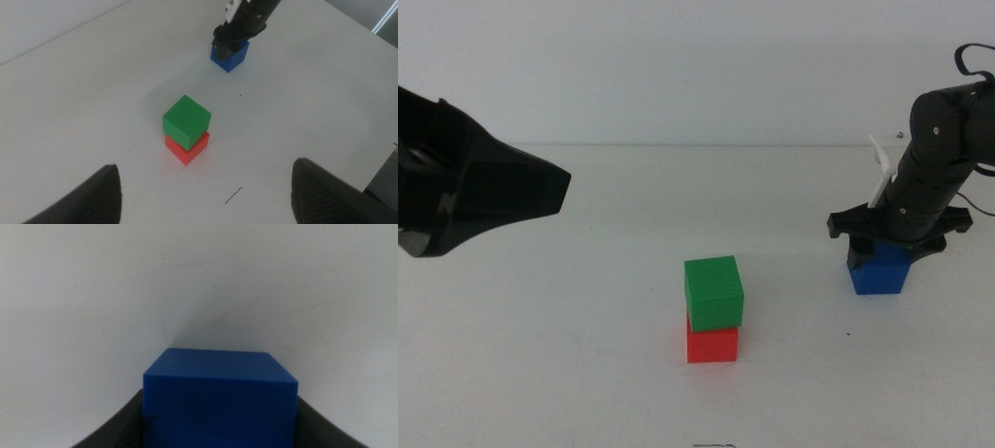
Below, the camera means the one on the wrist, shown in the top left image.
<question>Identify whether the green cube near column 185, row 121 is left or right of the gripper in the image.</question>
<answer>left</answer>
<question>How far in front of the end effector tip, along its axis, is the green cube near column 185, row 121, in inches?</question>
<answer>9.7 inches</answer>
